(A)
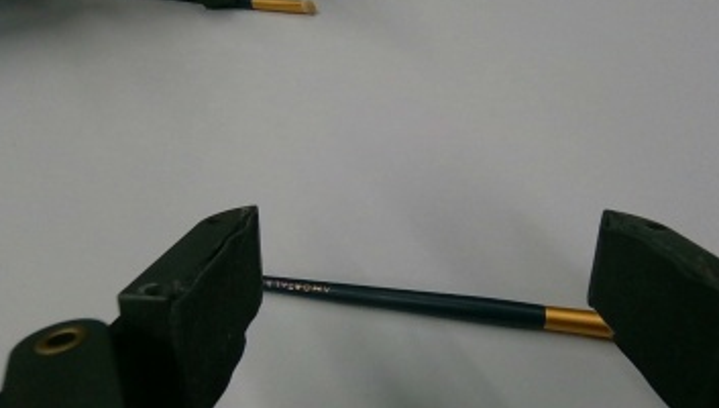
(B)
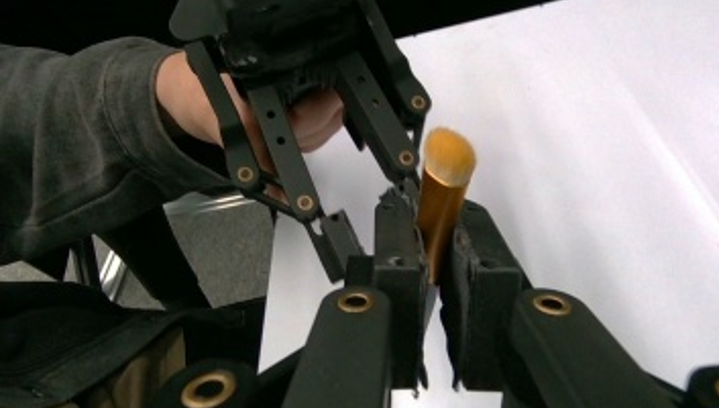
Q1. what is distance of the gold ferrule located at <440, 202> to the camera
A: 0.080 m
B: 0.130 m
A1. A: 0.080 m

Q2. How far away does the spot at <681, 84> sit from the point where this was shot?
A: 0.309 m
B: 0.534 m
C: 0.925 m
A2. A: 0.309 m

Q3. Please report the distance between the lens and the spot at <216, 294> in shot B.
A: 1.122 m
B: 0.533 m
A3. A: 1.122 m

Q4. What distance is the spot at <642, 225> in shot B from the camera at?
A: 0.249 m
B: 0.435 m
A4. A: 0.249 m

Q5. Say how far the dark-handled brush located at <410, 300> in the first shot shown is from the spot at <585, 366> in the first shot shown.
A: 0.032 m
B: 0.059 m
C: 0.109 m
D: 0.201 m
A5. B: 0.059 m

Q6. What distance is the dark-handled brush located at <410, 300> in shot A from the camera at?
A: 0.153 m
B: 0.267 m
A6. A: 0.153 m

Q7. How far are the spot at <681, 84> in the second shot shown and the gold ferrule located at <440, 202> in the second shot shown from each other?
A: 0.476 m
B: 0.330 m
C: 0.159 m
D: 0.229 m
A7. B: 0.330 m

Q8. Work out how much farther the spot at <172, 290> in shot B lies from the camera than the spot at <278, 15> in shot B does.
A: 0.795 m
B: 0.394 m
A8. B: 0.394 m

